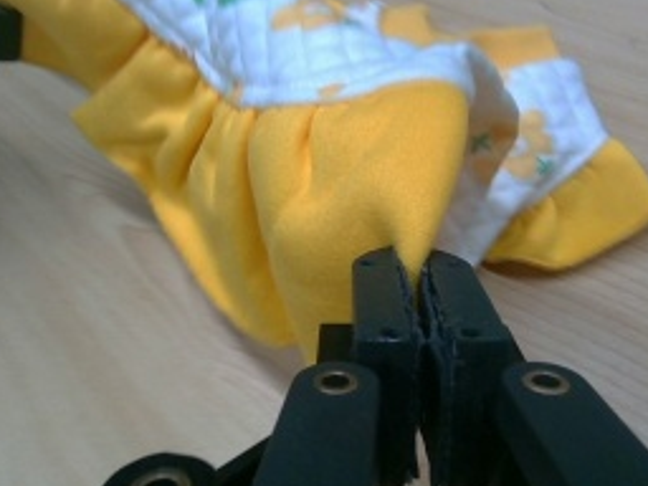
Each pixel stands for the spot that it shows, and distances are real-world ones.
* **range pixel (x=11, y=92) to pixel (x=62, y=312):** 23.2cm
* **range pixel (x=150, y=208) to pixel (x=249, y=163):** 12.6cm
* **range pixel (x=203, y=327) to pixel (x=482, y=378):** 16.3cm
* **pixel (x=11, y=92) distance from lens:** 40.5cm
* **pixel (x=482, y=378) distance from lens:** 7.4cm
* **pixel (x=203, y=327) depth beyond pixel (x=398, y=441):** 14.4cm
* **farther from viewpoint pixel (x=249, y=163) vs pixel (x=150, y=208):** pixel (x=150, y=208)
